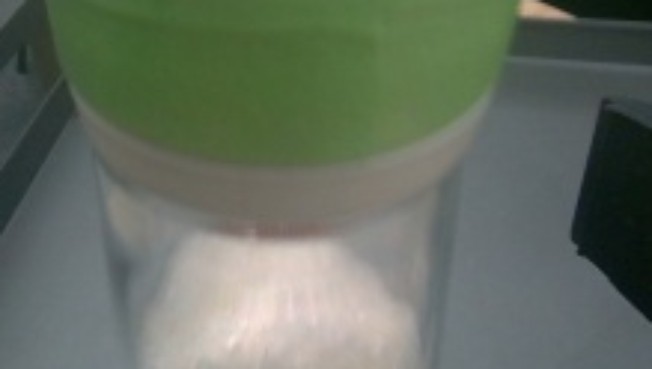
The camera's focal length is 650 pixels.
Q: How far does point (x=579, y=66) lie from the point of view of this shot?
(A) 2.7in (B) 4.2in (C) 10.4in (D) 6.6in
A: (C) 10.4in
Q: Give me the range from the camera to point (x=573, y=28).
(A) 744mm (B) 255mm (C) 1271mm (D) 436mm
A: (B) 255mm
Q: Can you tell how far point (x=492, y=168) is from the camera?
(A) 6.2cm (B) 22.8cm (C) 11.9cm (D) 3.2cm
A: (B) 22.8cm
